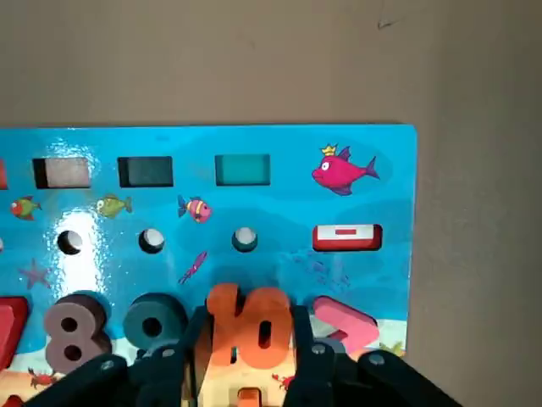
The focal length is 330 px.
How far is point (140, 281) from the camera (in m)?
0.161
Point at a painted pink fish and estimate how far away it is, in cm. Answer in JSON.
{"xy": [335, 174], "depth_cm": 15.5}
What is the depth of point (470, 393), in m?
0.182
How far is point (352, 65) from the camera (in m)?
0.150
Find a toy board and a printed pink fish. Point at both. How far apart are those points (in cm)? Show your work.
Toy board: at (117, 215), depth ≈ 15.6 cm
Printed pink fish: at (200, 211), depth ≈ 15.6 cm
Difference across the image ≈ 4.0 cm
Depth difference = 15.6 − 15.6 = 0.0 cm
Total distance = √(difference across the image² + depth difference²) = √(4.0² + 0.0²) = 4.0 cm
